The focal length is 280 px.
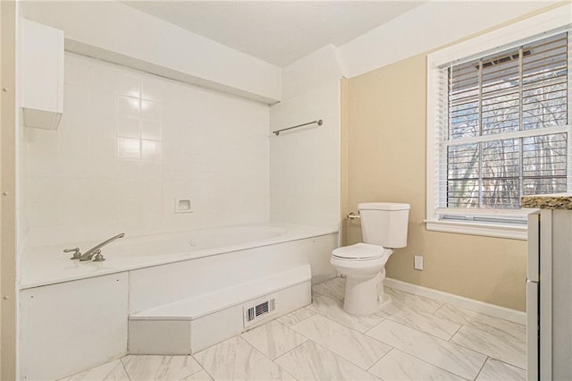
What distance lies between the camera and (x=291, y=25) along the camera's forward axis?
7.72ft

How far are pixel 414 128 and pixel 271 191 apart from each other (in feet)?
5.75

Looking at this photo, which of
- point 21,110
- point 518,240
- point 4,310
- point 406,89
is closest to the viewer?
point 4,310

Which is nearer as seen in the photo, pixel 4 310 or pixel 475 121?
pixel 4 310

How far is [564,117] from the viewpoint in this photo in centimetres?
170

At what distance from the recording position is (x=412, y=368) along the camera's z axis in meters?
1.36

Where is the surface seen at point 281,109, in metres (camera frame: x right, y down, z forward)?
(-0.05, -0.95, 3.26)

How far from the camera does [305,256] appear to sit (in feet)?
7.93

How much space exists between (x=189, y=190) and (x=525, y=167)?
8.83 ft

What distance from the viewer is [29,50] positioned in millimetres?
1425

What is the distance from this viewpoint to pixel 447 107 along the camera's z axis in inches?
87.3

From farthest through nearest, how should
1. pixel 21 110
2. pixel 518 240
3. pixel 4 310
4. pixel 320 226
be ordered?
1. pixel 320 226
2. pixel 518 240
3. pixel 21 110
4. pixel 4 310

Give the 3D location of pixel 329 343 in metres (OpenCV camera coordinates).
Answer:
(0.25, 0.88, 1.58)

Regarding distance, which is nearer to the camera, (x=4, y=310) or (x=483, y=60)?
(x=4, y=310)

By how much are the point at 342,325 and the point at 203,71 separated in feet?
7.91

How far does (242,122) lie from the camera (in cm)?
316

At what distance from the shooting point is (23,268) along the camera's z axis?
4.52 feet

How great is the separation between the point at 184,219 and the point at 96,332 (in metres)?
1.37

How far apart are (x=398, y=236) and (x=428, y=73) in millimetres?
1313

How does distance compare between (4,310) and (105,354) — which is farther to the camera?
(105,354)

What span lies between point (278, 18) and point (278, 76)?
0.94 metres

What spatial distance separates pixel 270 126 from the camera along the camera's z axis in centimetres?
341

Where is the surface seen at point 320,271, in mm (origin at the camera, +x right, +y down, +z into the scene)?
(319, 750, 2562)
